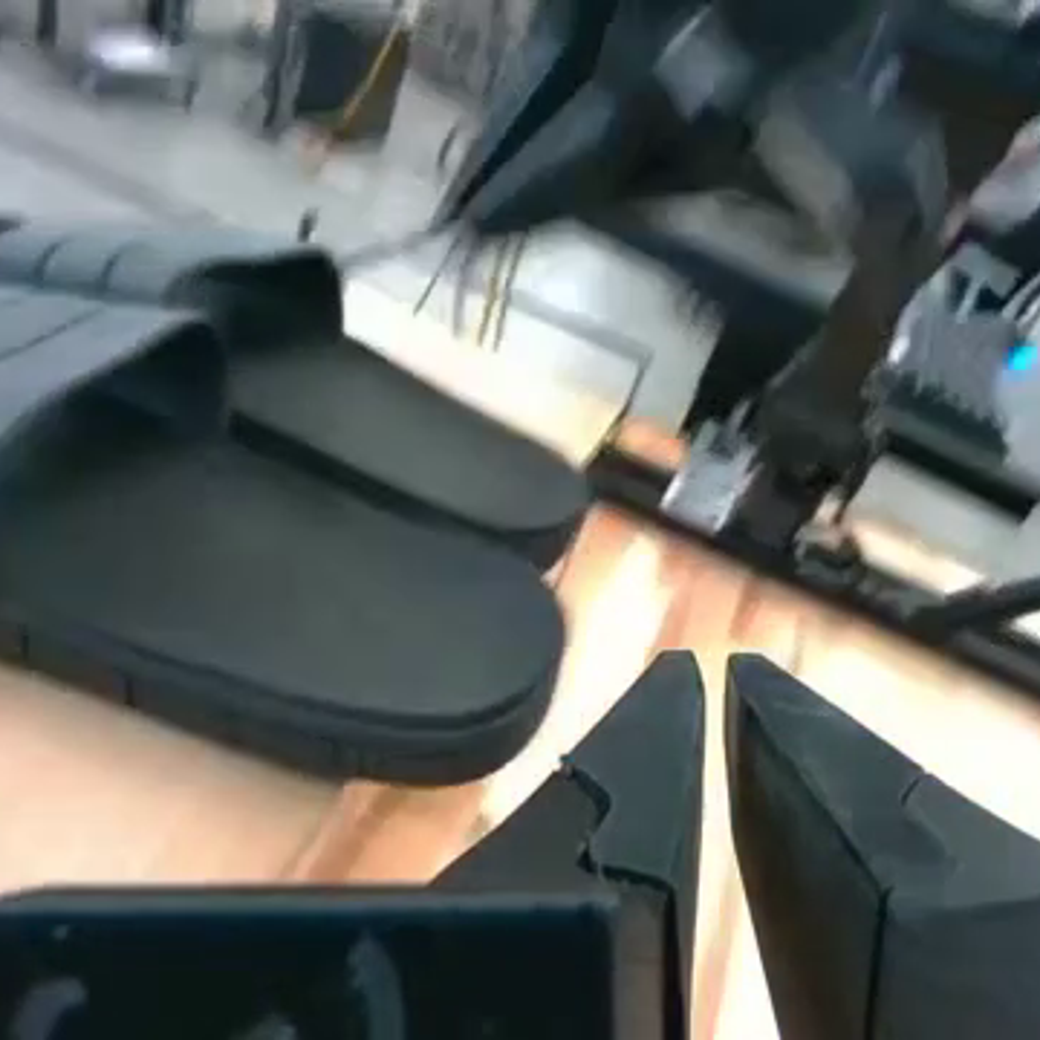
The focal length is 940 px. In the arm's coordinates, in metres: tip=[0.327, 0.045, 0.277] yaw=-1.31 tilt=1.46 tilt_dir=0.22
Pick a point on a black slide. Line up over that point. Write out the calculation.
Black slide: pixel (420, 452)
Going straight down, the gripper lands: below the image
Gap right in the image ≈ -0.060 m
Gap up in the image ≈ 0.230 m
Image right, in the arm's axes = (cos(yaw), sin(yaw)) = (cos(-1.31), sin(-1.31)) = (0.258, -0.966)
Image up, in the arm's axes = (-sin(yaw), cos(yaw)) = (0.966, 0.258)
Move = gap right × image right + gap up × image up = -0.060 × (0.258, -0.966) + 0.230 × (0.966, 0.258) = (0.207, 0.117) m
New position = tip + move = (0.327, 0.045) + (0.207, 0.117) = (0.534, 0.162) m
Length of the move = √(0.207² + 0.117²) = 0.238 m
Lined up already (within 0.02 m)? 0.238 ≥ 0.02, so no
